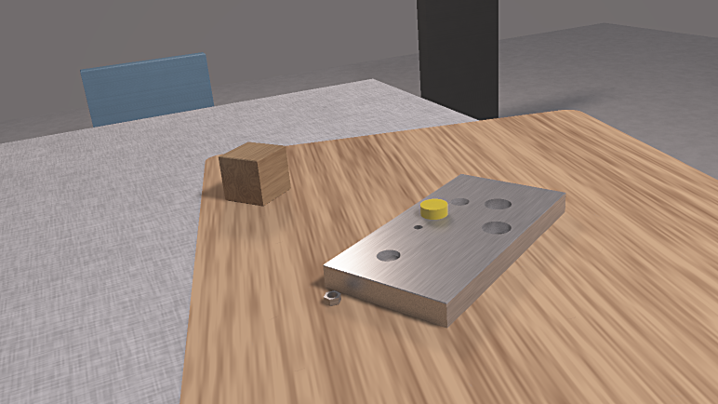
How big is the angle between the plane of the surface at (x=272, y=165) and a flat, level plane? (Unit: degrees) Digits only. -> 90
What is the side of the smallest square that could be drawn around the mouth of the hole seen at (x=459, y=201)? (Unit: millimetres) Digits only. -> 15
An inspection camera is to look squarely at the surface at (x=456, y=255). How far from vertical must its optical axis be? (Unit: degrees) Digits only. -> 0
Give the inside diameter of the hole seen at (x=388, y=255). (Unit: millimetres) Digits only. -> 16
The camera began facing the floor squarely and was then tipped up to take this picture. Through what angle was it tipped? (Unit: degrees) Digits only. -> 67
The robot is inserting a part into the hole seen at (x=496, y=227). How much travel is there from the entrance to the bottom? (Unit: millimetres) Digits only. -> 9
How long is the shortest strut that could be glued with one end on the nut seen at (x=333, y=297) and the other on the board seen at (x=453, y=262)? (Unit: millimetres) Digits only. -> 6
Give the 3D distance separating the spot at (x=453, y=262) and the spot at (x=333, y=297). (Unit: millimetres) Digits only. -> 81
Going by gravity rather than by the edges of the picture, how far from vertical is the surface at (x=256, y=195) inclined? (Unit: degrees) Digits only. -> 0
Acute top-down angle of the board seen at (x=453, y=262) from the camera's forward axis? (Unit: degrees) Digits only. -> 39
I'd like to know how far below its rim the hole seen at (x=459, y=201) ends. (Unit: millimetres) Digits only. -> 3
